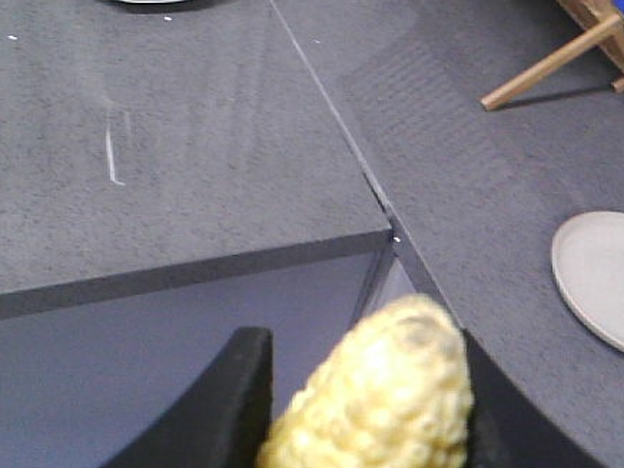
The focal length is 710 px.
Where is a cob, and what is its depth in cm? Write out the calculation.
Location: (359, 465)
Edge pixels: (269, 432), (465, 432)
Span in the image = 465 - 269 = 196 px
Actual span ≈ 2.4 cm
Distance = focal length · actual span / span in the image = 710 · 2.4 / 196 = 8.7 cm
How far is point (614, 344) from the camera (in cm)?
68.1
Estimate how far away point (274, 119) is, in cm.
83.6
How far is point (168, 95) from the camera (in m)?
0.827
